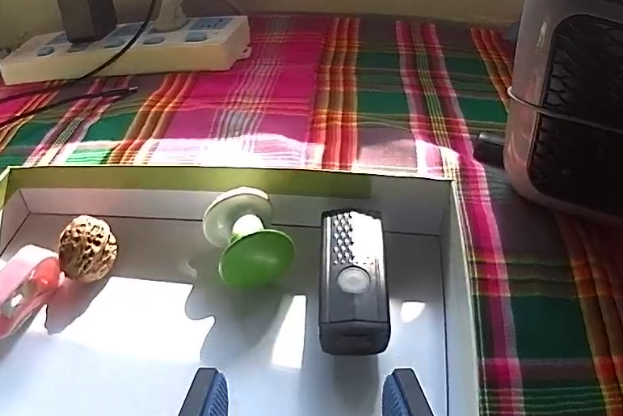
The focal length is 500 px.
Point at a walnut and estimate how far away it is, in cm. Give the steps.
Pixel: (86, 249)
Edges: (87, 215), (87, 282)
Span in the image = 282 - 215 = 67 px
Actual span ≈ 3.1 cm
Distance = focal length × actual span / span in the image = 500 × 3.1 / 67 = 23.1 cm
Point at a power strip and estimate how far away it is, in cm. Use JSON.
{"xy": [207, 44], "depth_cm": 37.8}
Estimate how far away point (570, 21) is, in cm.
17.8
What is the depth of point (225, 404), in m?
0.118
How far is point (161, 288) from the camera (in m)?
0.225
